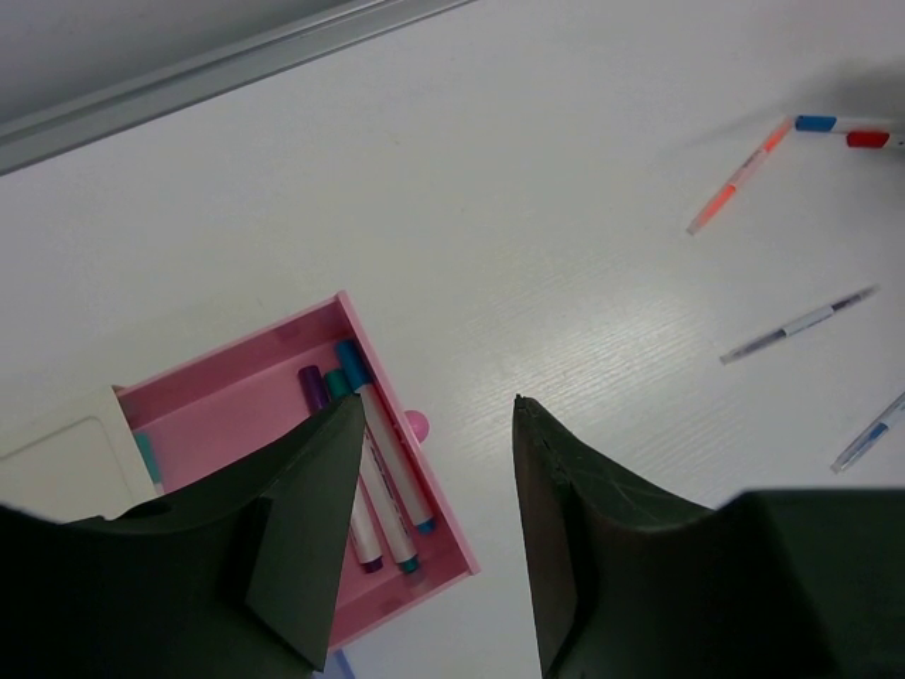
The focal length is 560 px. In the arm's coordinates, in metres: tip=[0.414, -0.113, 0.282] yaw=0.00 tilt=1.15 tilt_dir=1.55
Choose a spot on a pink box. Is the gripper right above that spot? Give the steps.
Pink box: pixel (205, 413)
Spot straight below the gripper: (429, 467)
Gap right in the picture ≈ -0.131 m
Gap up in the picture ≈ 0.026 m
Picture right, in the arm's axes = (cos(yaw), sin(yaw)) = (cos(0.00), sin(0.00)) = (1.000, 0.000)
Picture up, in the arm's axes = (-sin(yaw), cos(yaw)) = (0.000, 1.000)
Move = gap right · picture right + gap up · picture up = -0.131 · (1.000, 0.000) + 0.026 · (0.000, 1.000) = (-0.131, 0.026) m
Target = tip + move = (0.414, -0.113) + (-0.131, 0.026) = (0.283, -0.087) m
Length of the move = √((-0.131)² + 0.026²) = 0.134 m
Lined up (within 0.02 m)? 0.134 ≥ 0.02, so no
